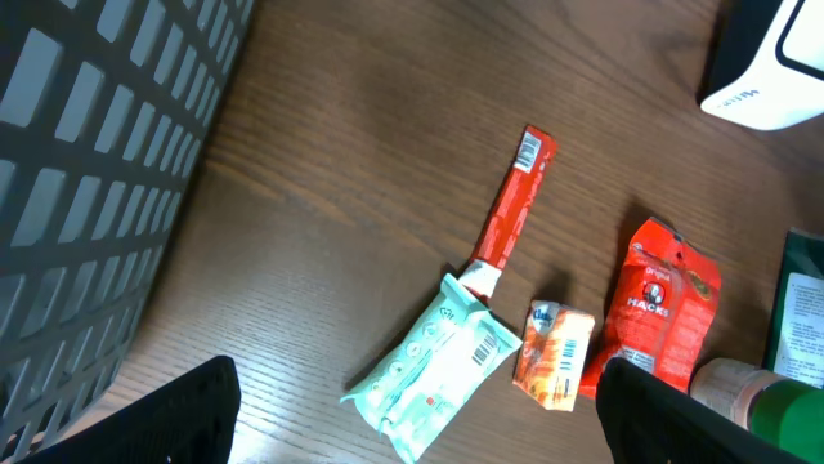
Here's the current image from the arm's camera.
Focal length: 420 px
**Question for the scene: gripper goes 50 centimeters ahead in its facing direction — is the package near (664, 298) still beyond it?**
nope

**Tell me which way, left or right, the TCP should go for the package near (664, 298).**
Hmm, right.

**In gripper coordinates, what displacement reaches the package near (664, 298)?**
It's 20.0 centimeters to the right, 12.1 centimeters down and 20.5 centimeters forward in the gripper's frame.

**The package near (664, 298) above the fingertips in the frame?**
Yep.

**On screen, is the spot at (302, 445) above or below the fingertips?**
In the image, the spot at (302, 445) is below the fingertips.

